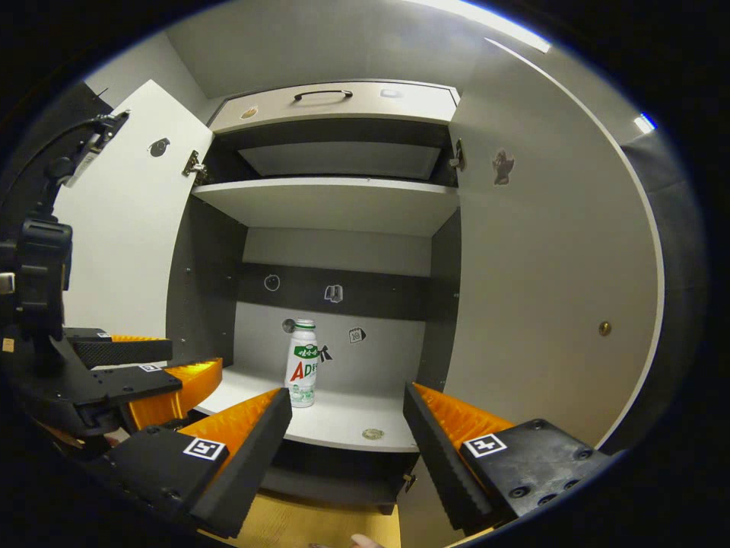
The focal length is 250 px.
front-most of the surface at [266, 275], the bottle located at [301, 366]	The bottle located at [301, 366].
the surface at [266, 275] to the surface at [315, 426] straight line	41 cm.
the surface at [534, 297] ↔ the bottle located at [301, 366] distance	38 cm.
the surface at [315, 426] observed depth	33 cm.
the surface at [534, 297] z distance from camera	15 cm.
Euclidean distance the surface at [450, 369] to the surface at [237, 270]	55 cm.
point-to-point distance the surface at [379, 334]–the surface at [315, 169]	50 cm.
